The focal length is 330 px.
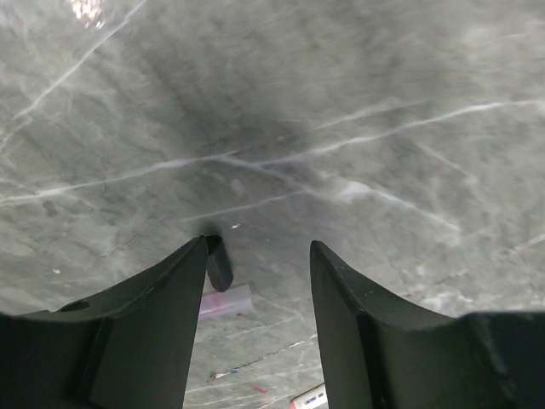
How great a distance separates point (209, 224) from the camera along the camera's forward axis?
6.26 inches

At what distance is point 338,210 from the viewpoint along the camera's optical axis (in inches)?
6.63

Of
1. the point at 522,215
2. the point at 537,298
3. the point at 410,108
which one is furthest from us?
the point at 537,298

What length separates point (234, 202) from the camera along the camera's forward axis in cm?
15.4

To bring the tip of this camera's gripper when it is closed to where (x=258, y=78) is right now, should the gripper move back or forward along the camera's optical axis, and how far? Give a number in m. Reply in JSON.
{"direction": "back", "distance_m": 0.028}

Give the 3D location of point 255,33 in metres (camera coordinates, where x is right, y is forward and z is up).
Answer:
(-0.005, 0.112, 0.058)

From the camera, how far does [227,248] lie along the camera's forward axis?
0.561 feet

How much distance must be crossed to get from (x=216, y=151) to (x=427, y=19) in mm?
92

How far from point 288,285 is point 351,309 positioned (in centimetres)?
12.8

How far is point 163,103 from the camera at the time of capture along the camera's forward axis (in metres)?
0.121

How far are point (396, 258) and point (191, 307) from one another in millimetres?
133

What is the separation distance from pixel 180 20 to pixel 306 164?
0.074 m

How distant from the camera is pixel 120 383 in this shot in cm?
6.9

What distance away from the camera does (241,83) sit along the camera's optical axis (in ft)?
0.397

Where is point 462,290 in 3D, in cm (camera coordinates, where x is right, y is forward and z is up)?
(13.9, 23.9, -6.0)

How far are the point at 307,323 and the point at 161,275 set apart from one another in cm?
15.5

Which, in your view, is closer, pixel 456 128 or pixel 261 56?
pixel 261 56

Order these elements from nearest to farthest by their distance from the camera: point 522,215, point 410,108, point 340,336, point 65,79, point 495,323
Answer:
1. point 495,323
2. point 340,336
3. point 65,79
4. point 410,108
5. point 522,215

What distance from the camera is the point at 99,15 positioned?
0.331ft

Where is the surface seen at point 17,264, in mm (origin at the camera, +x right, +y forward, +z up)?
(-118, 154, -27)

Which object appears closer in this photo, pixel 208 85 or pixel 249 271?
pixel 208 85

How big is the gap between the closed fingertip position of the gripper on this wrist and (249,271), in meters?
0.040

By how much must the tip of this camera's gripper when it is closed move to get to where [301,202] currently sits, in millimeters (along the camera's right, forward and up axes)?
(21, 12, 20)

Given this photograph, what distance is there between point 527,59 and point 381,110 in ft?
0.208

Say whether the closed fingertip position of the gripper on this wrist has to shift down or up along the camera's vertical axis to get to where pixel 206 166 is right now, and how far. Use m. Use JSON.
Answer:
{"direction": "up", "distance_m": 0.034}

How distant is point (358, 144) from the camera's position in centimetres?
14.6
